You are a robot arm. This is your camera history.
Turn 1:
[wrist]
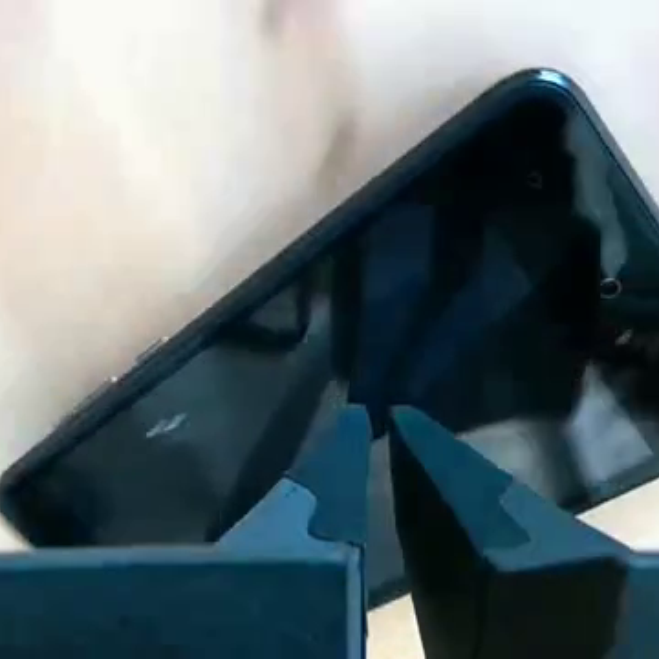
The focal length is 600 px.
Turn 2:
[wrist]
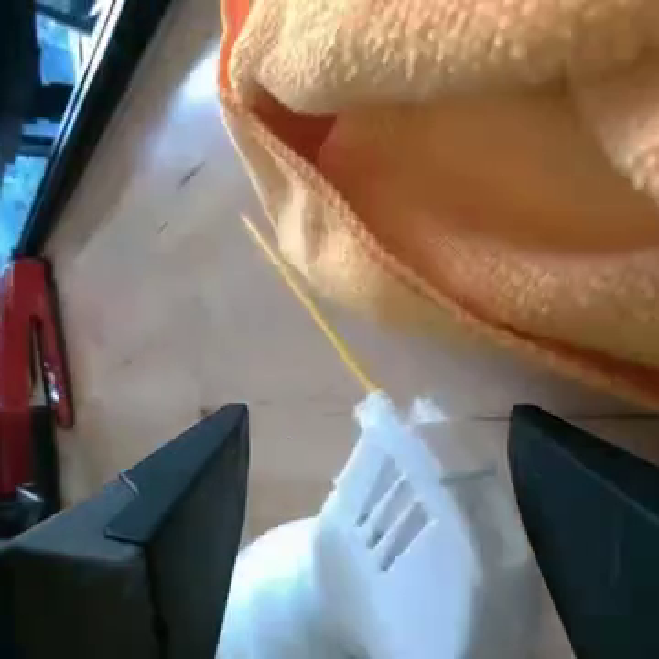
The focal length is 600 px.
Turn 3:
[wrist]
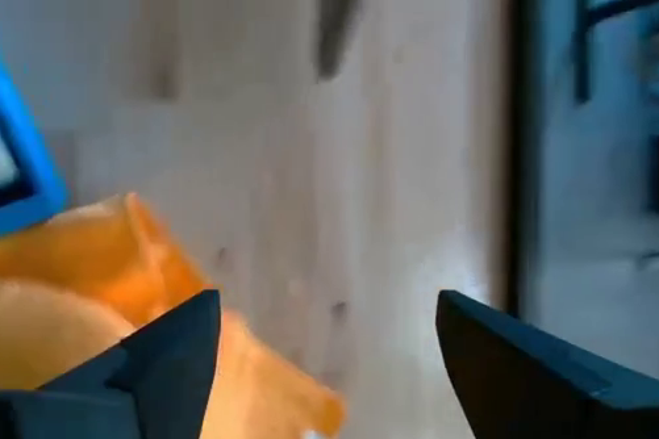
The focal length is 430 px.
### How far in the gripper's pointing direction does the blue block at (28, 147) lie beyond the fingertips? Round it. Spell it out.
Three inches

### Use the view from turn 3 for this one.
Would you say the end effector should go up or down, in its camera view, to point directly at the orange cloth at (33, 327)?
Down

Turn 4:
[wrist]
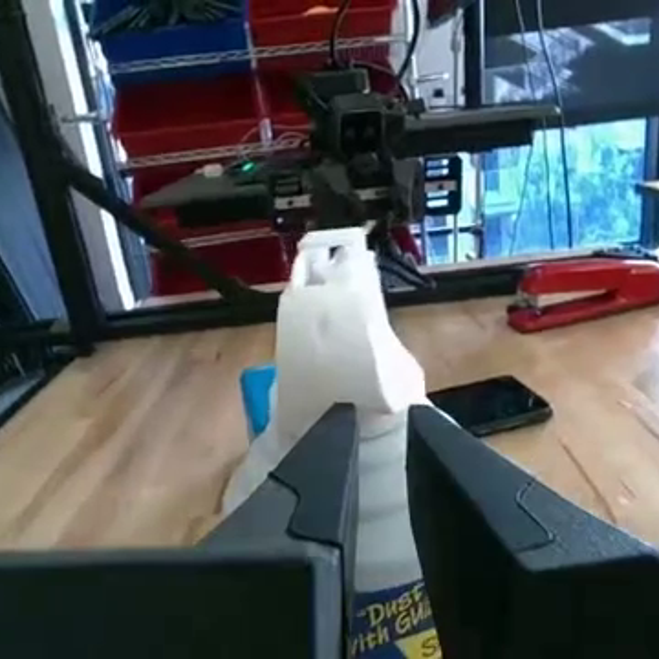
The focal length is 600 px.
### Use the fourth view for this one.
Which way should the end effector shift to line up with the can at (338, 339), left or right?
Left

